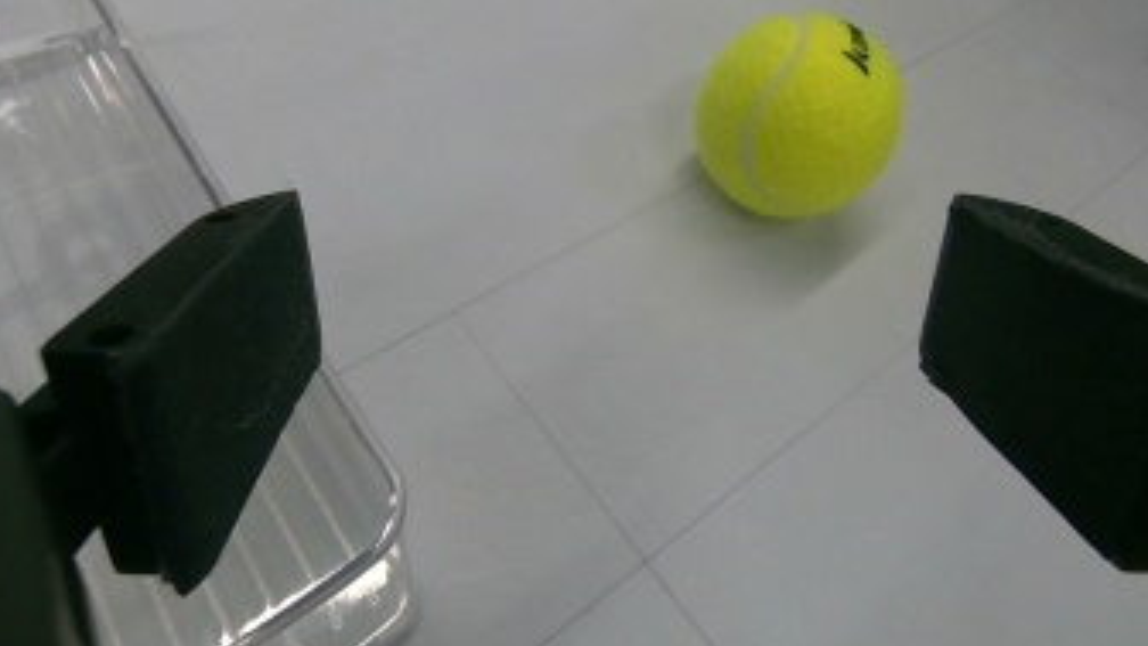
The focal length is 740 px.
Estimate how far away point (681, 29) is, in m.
0.32
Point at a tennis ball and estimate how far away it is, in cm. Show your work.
Position in the image: (797, 107)
Edge pixels: (698, 116), (900, 116)
Size in pixels = 900 - 698 = 202 px
Physical size ≈ 6.1 cm
Depth = focal length × physical size / size in pixels = 740 × 6.1 / 202 = 22.3 cm
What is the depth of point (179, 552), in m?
0.07
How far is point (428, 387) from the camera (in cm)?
21.1
